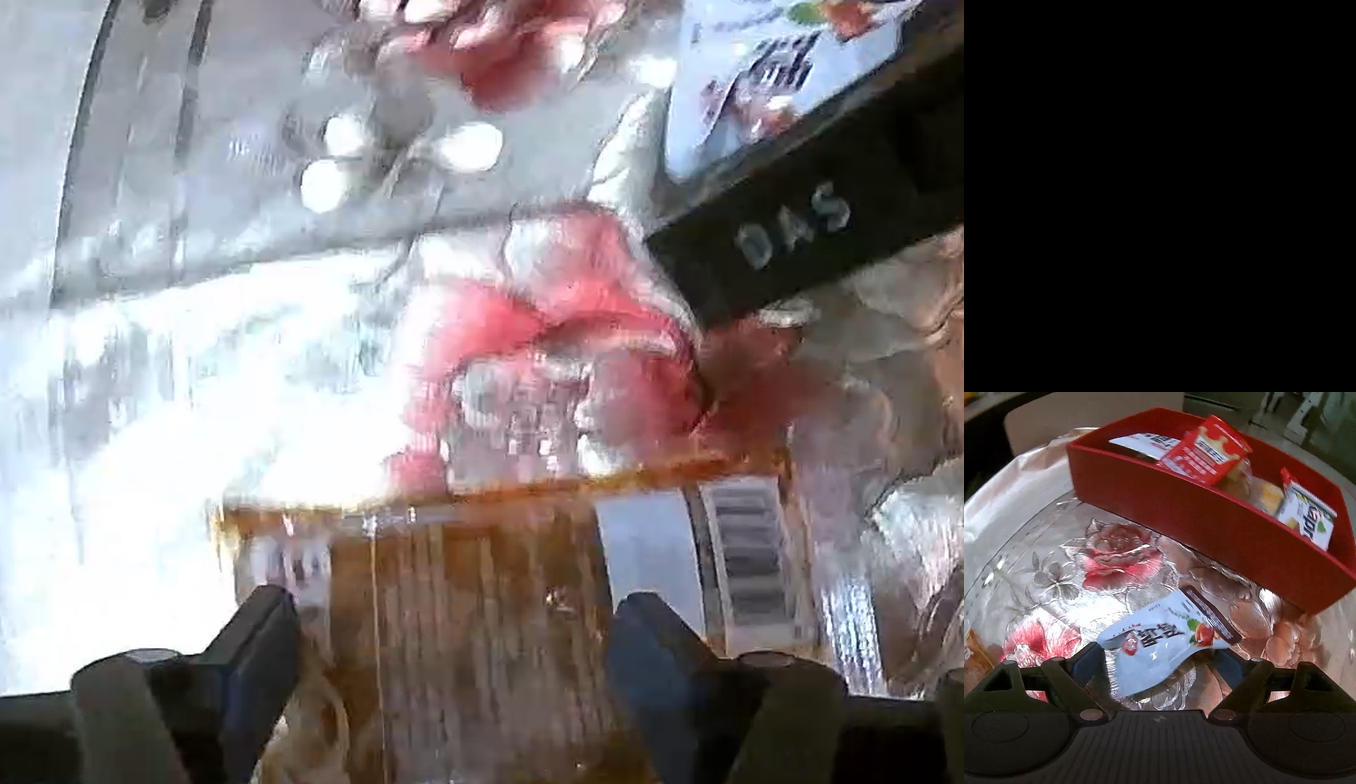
Prompt: how far is it the spot at pixel <735, 445> to the spot at pixel <420, 266>
Measure in m. Roughly is fine. Return JSON.
Response: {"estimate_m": 0.08}

Prompt: closest to cam between the spot at pixel <955, 251> and the spot at pixel <52, 682>? Return JSON.
Response: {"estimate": "spot at pixel <52, 682>"}

Prompt: Please tell me the depth of the spot at pixel <30, 204> as seen from the camera. Measure in m. Roughly is fine. Return JSON.
Response: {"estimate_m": 0.23}

Prompt: What's the distance from my viewpoint to the spot at pixel <180, 641>, in m? Roughly is fine. Return JSON.
Response: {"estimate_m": 0.19}

Prompt: How much distance separates the camera from the spot at pixel <609, 409>, in m? Roughly is fine. Return JSON.
Response: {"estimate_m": 0.20}

Prompt: How far away from the viewer does the spot at pixel <420, 266> sit, in m? Roughly is fine. Return JSON.
Response: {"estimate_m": 0.22}

Prompt: The spot at pixel <735, 445> is how far from the camera, in m? Roughly is fine. Return JSON.
Response: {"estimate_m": 0.20}

